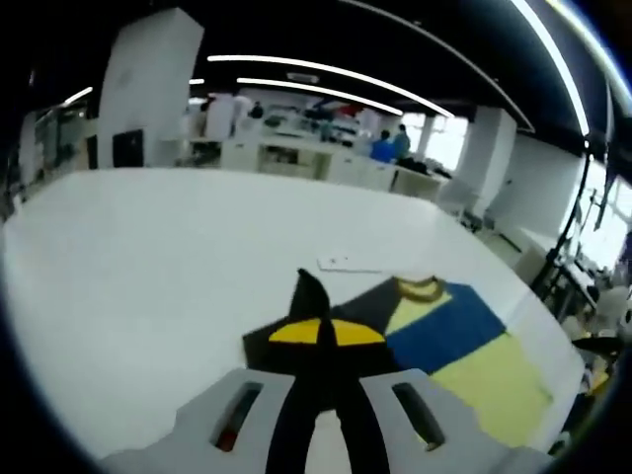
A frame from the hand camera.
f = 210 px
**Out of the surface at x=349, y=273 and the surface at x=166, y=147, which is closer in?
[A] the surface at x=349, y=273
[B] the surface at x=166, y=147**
A

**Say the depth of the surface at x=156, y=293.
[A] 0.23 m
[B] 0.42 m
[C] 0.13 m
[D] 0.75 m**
A

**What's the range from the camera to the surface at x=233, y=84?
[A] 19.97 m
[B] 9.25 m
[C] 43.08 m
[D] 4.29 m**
D

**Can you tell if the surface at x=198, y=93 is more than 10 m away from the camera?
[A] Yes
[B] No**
B

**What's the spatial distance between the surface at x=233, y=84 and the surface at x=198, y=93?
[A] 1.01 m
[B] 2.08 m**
A

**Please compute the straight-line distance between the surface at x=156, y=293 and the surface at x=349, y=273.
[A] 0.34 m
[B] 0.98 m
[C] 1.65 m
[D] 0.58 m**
A

